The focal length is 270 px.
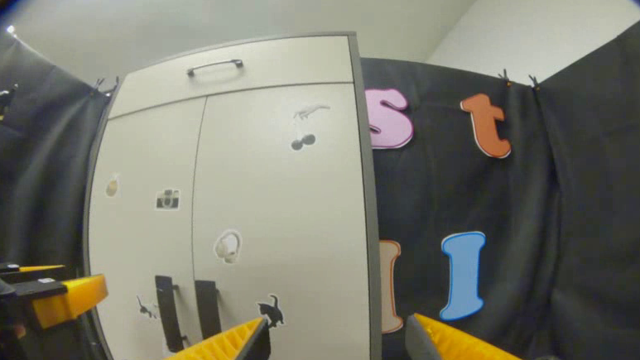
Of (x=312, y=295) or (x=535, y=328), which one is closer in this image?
(x=312, y=295)

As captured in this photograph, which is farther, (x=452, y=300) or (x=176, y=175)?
(x=452, y=300)

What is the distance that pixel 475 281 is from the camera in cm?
63.0

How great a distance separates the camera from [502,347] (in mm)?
559

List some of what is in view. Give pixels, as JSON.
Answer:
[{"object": "plain white wall", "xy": [533, 23]}]

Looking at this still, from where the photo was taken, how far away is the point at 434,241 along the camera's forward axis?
2.174 ft

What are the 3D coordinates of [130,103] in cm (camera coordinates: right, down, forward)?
(-40.4, -20.1, 44.3)

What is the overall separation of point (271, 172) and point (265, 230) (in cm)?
9.2

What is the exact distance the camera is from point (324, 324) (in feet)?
1.015

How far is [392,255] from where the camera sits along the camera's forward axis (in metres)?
0.654

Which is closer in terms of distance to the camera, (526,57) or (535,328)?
(535,328)

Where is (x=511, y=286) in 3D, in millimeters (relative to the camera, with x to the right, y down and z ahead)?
(595, 358, 603)

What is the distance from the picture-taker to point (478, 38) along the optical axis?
3.901 feet

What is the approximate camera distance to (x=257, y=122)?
1.305 ft

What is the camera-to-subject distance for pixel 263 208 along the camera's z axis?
356 mm

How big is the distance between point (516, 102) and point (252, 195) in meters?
1.001

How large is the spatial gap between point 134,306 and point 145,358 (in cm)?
11.3

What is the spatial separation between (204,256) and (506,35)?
1653 millimetres
